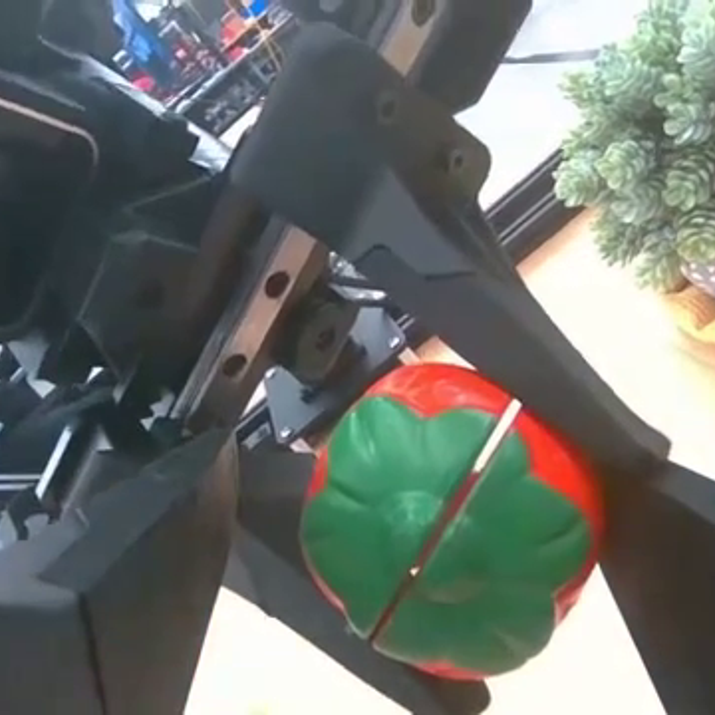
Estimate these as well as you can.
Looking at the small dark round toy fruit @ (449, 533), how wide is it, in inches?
1.5 inches
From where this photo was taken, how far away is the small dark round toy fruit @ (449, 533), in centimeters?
8.1 centimeters
